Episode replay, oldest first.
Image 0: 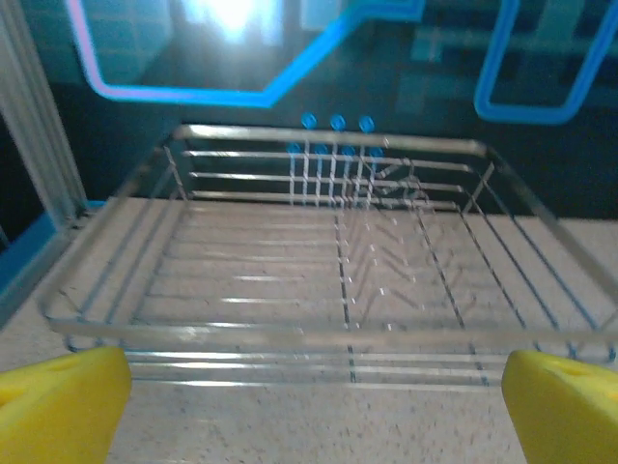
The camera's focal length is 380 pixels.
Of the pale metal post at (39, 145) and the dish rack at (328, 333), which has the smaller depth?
the dish rack
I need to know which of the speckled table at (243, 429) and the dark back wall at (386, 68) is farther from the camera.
I'd go with the dark back wall.
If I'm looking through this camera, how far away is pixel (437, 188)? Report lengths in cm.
The camera is 52.6 centimeters from pixel (437, 188).
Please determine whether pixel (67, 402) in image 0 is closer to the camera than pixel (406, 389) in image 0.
Yes.
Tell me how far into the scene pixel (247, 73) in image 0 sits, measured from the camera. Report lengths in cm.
Depth: 44.4 centimeters.
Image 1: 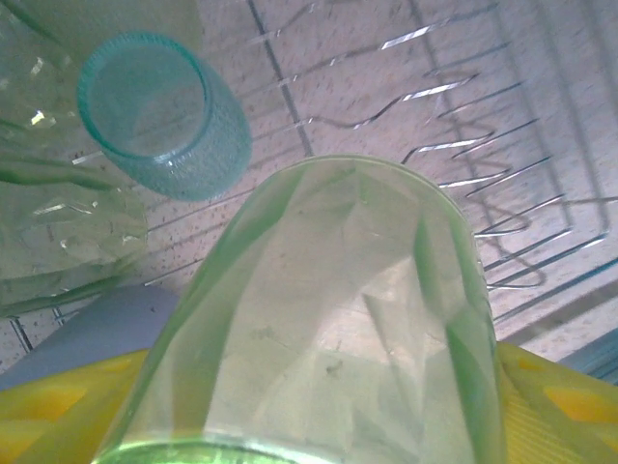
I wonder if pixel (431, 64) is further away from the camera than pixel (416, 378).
Yes.
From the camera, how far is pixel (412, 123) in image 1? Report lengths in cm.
The camera is 29.3 centimeters from pixel (412, 123) in image 1.
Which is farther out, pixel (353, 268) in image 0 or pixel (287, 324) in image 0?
Pixel (353, 268) in image 0 is further.
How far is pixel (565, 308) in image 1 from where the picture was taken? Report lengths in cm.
32.1 centimeters, roughly.
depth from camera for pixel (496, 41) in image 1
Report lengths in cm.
Somewhere near 30.0 centimeters.
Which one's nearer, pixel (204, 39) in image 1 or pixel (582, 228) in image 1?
Pixel (204, 39) in image 1 is closest.
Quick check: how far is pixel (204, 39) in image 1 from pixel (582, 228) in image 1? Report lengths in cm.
34.2 centimeters or so.
